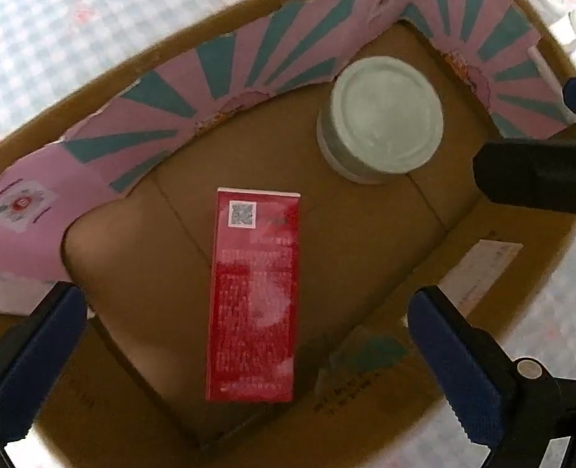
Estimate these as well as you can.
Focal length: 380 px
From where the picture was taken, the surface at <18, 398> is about 6 centimetres away.
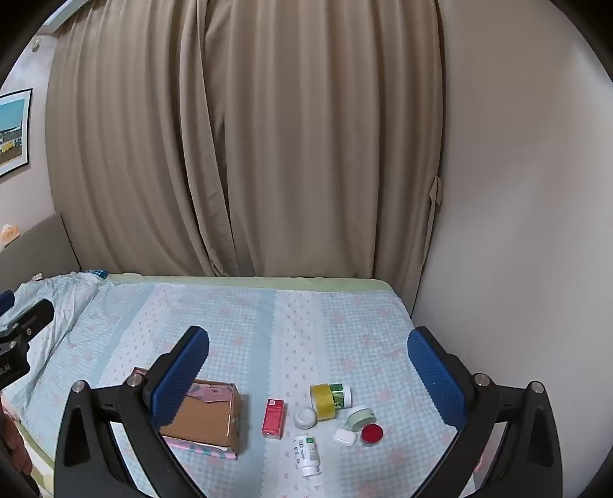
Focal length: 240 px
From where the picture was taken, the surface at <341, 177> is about 82 centimetres away.
